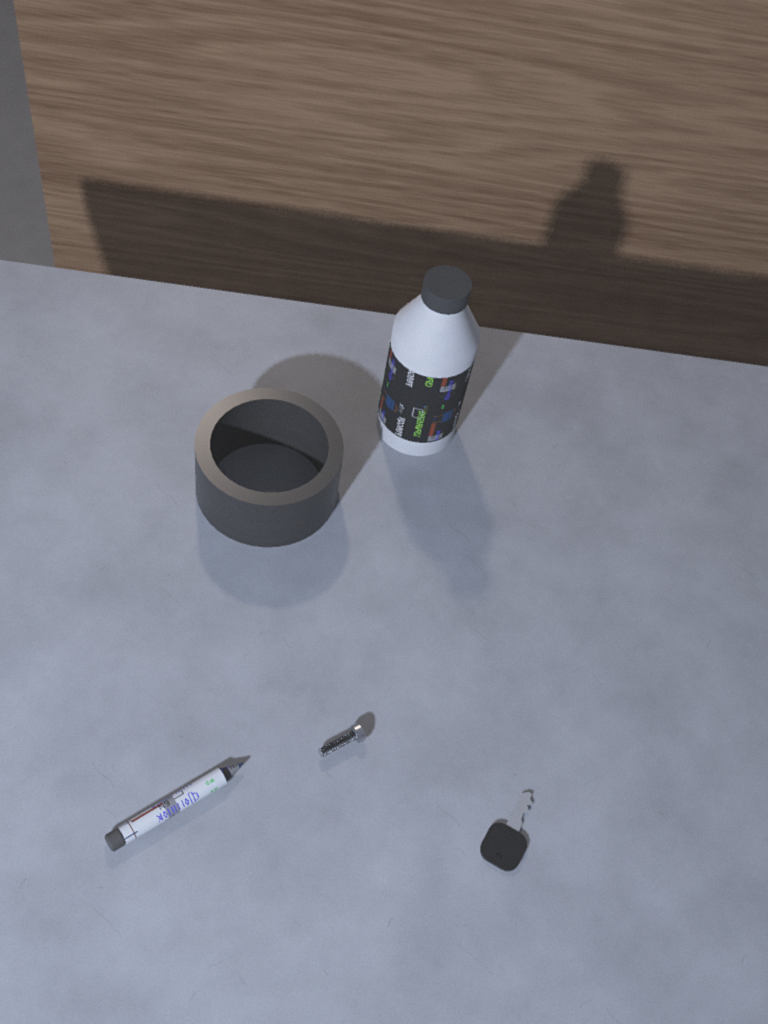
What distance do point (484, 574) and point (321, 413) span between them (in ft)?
0.496

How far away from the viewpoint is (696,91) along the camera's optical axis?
104.6 cm

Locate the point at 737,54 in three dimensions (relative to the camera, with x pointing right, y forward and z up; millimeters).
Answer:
(320, 1013, 414)

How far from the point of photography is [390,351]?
735mm

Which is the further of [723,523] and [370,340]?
[370,340]

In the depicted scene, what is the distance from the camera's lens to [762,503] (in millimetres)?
803

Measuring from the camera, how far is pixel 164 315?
83.5cm

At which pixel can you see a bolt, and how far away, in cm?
(344, 740), 65.3 cm

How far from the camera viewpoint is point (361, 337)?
84.7 cm

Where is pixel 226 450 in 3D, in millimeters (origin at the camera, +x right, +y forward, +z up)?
(-107, 763, 42)

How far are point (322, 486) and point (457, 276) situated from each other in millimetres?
155

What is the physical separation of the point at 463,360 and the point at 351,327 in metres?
0.161

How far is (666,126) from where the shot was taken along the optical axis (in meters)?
1.079

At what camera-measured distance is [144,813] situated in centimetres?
61.3

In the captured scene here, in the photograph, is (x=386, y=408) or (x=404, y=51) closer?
(x=386, y=408)

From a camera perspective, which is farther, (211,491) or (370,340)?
(370,340)

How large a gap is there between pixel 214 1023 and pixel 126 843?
104 mm

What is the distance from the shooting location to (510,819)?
644 mm
